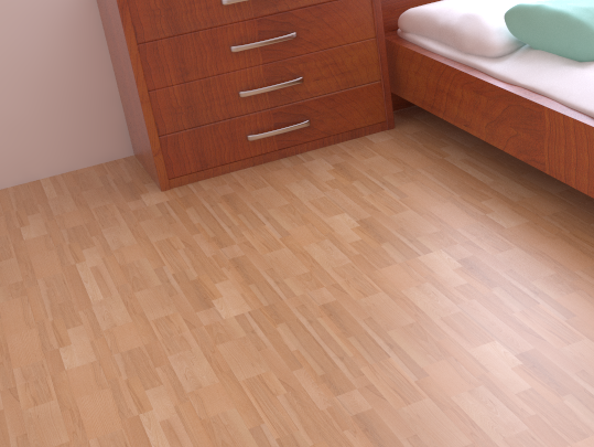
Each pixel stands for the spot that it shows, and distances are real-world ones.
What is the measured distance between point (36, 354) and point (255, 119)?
115 cm

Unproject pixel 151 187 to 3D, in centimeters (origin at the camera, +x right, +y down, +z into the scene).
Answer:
(-46, -11, 314)

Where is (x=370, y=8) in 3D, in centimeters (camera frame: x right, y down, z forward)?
(24, -69, 313)

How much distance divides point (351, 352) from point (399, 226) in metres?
0.61

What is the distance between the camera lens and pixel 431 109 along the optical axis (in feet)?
10.1

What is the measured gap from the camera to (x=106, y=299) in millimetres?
2473

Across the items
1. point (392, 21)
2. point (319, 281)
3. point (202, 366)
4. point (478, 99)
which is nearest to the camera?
point (202, 366)

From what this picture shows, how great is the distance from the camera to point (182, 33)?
2.95 meters

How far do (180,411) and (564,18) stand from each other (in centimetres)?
151

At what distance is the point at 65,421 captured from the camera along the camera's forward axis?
2008 millimetres

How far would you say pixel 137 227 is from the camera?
286 centimetres

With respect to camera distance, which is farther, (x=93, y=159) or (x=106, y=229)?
(x=93, y=159)

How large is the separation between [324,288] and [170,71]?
0.98 metres

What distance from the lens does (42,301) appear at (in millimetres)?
2517

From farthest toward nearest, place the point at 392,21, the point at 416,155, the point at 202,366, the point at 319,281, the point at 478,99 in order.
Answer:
1. the point at 392,21
2. the point at 416,155
3. the point at 478,99
4. the point at 319,281
5. the point at 202,366

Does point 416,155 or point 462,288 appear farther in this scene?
point 416,155

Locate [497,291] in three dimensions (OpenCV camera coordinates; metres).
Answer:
(0.46, 0.16, 2.20)

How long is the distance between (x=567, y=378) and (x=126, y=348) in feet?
3.23

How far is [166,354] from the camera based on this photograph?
7.16ft

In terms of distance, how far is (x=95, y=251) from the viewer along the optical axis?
9.04ft

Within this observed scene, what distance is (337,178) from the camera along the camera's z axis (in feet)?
9.75

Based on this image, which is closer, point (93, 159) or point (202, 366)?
point (202, 366)

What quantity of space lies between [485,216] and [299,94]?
85 cm
